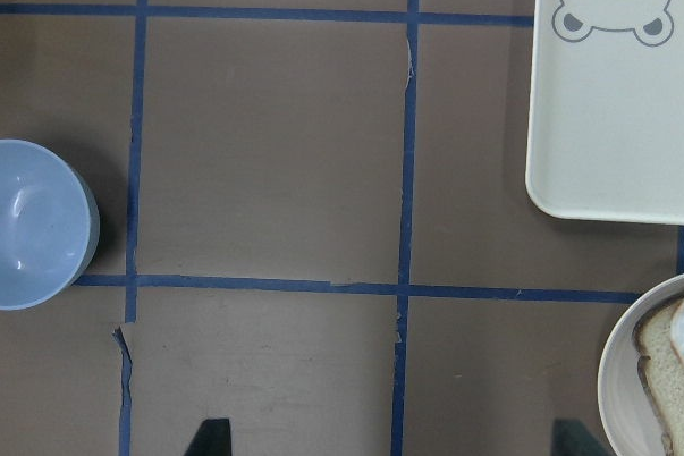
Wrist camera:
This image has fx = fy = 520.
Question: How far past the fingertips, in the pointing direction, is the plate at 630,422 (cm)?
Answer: 28 centimeters

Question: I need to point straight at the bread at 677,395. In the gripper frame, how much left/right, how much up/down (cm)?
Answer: 27 centimeters right, 10 centimeters down

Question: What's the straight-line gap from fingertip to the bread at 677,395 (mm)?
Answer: 393 millimeters

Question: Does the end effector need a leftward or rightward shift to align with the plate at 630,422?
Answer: right

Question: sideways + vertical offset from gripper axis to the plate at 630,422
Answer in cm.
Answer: 23 centimeters right, 13 centimeters down

